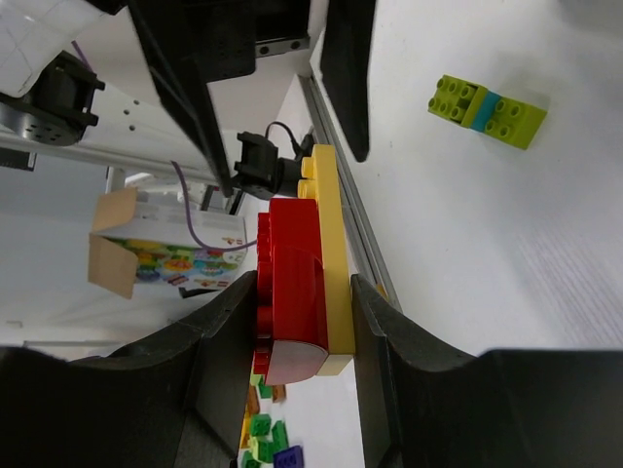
How far back from the lens is the lime green brick at pixel column 516, row 121 in centimeters? Use a full sentence.
In this image, the depth of the lime green brick at pixel column 516, row 121 is roughly 28.7cm.

Determine the physical width of the lime green brick at pixel column 516, row 121. I need it in centimeters. Use a full sentence.
To fit around the lime green brick at pixel column 516, row 121, the fingers should spread 3.5cm.

